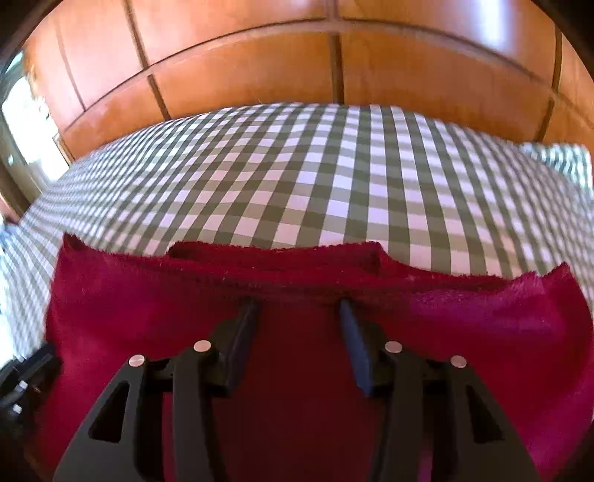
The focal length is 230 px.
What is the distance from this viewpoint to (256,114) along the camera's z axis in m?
0.299

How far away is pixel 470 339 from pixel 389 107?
320 mm

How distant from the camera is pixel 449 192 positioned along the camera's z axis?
0.167m

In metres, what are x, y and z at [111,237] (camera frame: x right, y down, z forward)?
(-0.212, -0.011, 0.212)

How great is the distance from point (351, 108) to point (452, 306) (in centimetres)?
29.1

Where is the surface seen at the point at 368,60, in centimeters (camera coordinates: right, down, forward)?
(12.5, -29.2, 25.0)

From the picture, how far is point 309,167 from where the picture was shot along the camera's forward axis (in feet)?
0.680

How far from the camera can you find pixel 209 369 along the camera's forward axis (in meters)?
0.062

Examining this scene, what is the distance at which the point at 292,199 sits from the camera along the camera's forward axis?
186 mm

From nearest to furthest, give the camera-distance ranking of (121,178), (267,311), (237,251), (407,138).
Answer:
(267,311)
(237,251)
(407,138)
(121,178)

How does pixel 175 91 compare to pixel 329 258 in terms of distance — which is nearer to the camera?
pixel 329 258

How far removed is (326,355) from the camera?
0.345 ft

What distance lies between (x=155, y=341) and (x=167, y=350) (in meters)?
0.011

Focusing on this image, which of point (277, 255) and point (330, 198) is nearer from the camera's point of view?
point (277, 255)

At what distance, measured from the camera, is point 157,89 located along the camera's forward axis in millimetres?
365

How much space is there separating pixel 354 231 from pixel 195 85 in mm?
449

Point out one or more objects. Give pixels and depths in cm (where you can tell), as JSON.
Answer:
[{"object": "checked pillow", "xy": [564, 163]}, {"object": "red garment", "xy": [148, 315], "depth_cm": 12.1}]

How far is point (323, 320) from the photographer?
0.379ft
